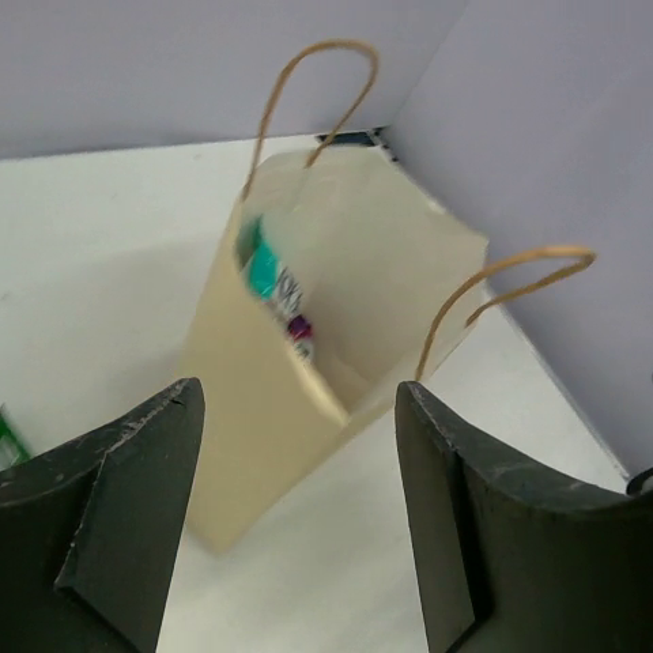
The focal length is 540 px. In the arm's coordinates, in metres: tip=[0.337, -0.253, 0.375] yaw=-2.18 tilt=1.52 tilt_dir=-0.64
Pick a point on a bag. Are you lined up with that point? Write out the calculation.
Bag: pixel (397, 264)
Spot straight below the gripper: (128, 597)
Error right in the image ~ 0.139 m
Error up in the image ~ 0.222 m
Image right, in the arm's axes = (cos(yaw), sin(yaw)) = (cos(-2.18), sin(-2.18)) = (-0.572, -0.820)
Image up, in the arm's axes = (-sin(yaw), cos(yaw)) = (0.820, -0.572)
Move = error right * image right + error up * image up = 0.139 * (-0.572, -0.820) + 0.222 * (0.820, -0.572) = (0.103, -0.241) m
Goal = tip + move = (0.337, -0.253) + (0.103, -0.241) = (0.440, -0.494) m
Distance to move = sqrt(0.103**2 + (-0.241)**2) = 0.262 m
Lined up (within 0.02 m)? 0.262 >= 0.02, so no
